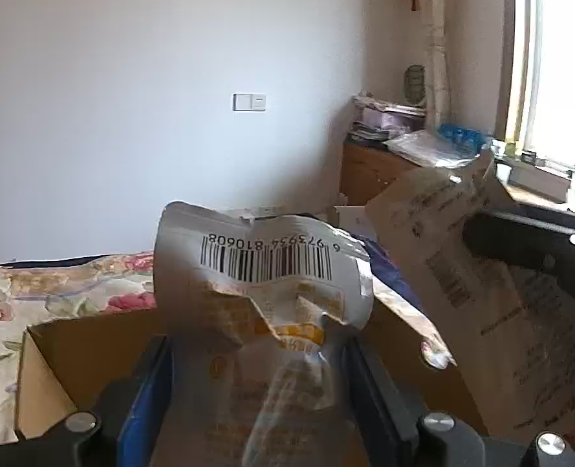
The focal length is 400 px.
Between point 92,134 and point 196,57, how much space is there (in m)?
0.600

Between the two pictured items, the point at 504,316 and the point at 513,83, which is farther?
the point at 513,83

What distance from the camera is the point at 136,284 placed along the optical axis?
101.9 cm

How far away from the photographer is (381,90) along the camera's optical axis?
2194 millimetres

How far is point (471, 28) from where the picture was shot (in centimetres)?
168.9

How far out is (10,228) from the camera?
1576 millimetres

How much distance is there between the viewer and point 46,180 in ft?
5.224

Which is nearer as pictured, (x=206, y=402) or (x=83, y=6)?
(x=206, y=402)

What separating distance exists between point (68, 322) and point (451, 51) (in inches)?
84.84

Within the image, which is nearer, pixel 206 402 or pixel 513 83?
pixel 206 402

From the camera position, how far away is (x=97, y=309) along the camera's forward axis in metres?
0.910

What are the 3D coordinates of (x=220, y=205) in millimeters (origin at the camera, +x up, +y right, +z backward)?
(145, -348, -2044)

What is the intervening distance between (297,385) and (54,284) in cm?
107.9

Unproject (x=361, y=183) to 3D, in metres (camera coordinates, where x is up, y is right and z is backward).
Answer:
(0.274, 0.401, -2.125)

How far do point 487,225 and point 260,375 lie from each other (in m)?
0.106

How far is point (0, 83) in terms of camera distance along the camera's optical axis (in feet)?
4.328

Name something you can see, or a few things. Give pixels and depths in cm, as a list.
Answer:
- open cardboard box (52,371): 27.1 cm

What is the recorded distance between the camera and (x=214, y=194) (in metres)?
2.006
